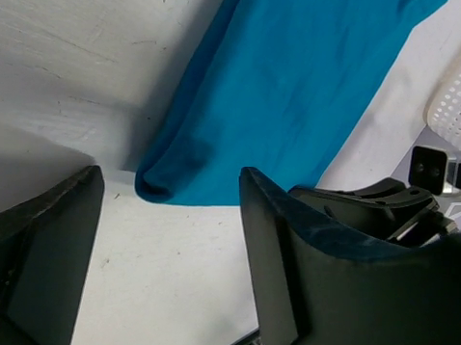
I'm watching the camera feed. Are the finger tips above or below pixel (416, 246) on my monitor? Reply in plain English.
The finger tips appear above pixel (416, 246) in the photo.
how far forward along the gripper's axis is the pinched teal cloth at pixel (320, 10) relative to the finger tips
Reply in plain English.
The fingertips would come level with the pinched teal cloth at pixel (320, 10) after a forward move of 7.0 centimeters.
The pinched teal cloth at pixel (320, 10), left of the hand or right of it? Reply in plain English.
From the hand's current position, the pinched teal cloth at pixel (320, 10) is to the right.
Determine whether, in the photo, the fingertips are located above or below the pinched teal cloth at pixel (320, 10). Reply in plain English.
In the photo, the fingertips are below the pinched teal cloth at pixel (320, 10).
